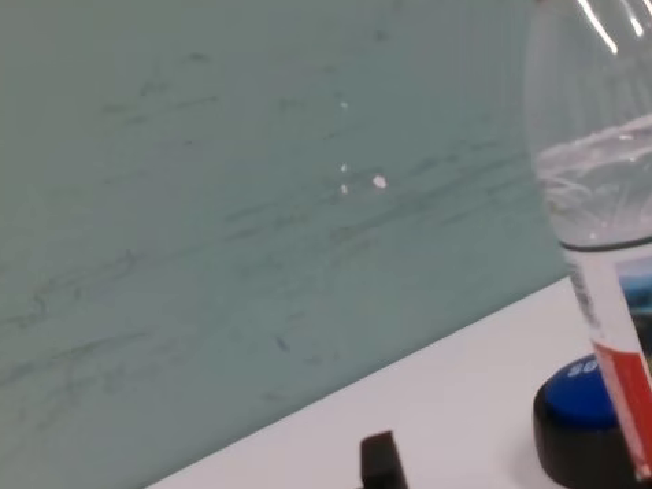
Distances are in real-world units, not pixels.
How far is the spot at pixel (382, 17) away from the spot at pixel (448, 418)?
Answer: Around 10.8 in, point to point.
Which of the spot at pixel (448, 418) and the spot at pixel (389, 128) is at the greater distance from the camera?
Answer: I think the spot at pixel (389, 128).
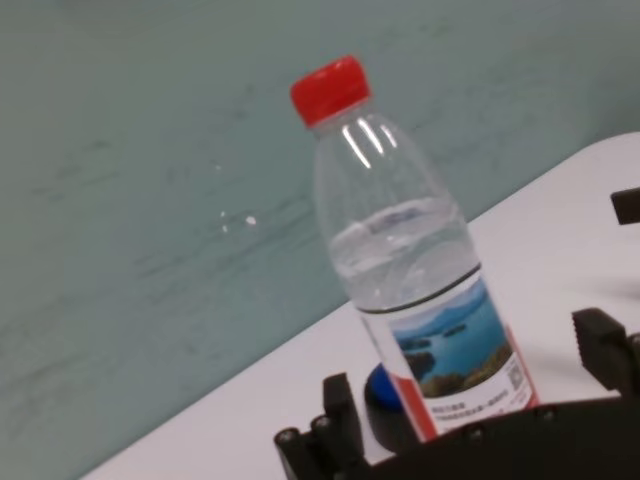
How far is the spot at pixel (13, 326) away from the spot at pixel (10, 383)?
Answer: Around 1.8 in, point to point.
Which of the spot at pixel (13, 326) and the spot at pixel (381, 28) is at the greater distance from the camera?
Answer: I think the spot at pixel (381, 28).
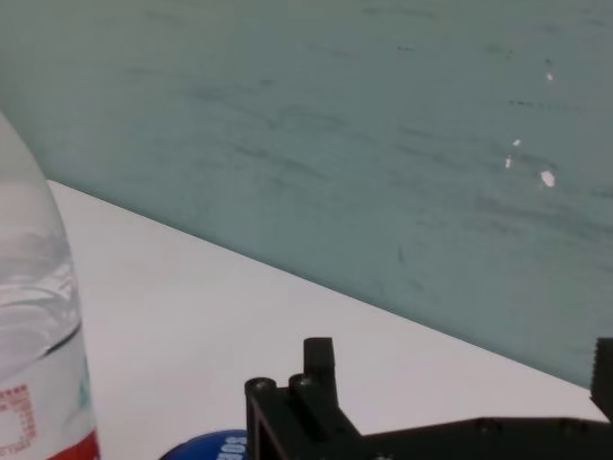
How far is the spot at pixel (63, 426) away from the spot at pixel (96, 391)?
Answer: Around 8.3 in, point to point.
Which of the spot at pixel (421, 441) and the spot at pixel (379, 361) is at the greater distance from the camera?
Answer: I think the spot at pixel (379, 361).
